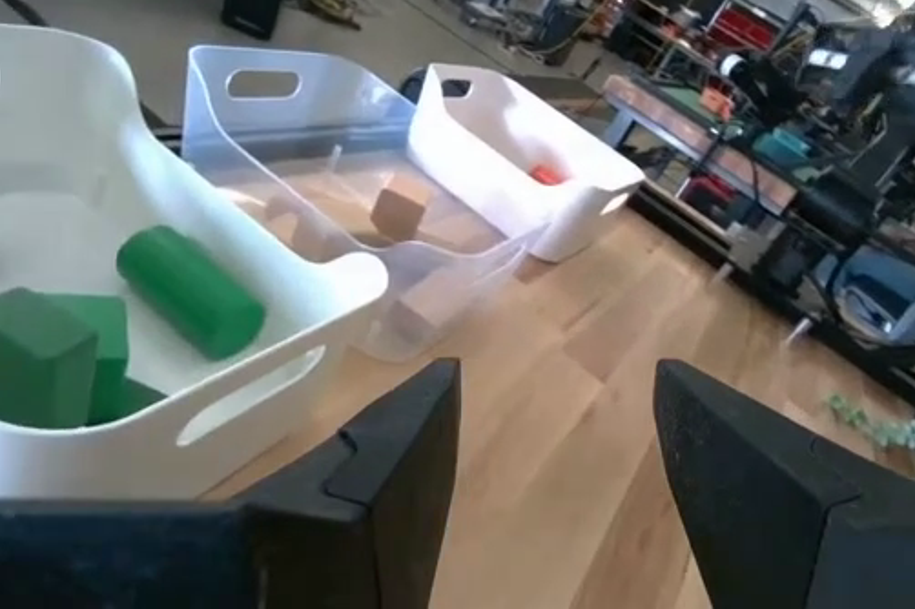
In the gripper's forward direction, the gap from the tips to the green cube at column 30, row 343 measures 3.3 cm.
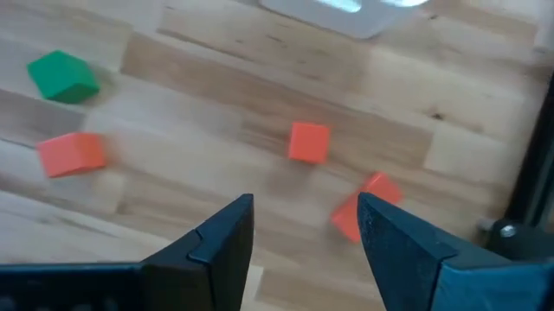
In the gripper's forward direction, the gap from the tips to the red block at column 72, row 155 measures 11.2 cm.
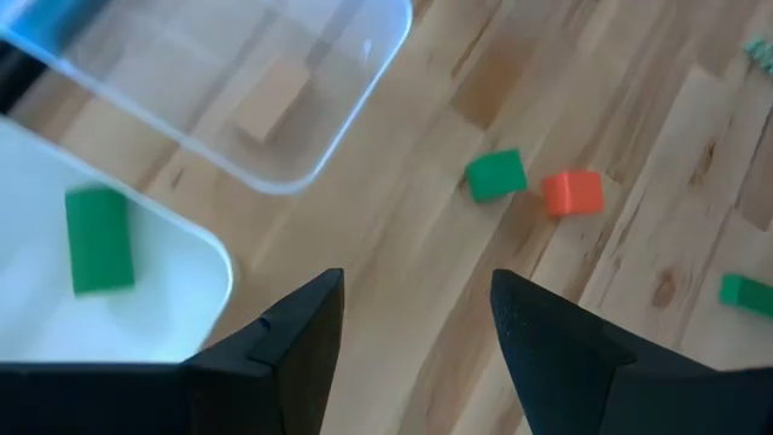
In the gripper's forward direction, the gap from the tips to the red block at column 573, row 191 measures 18.1 cm.
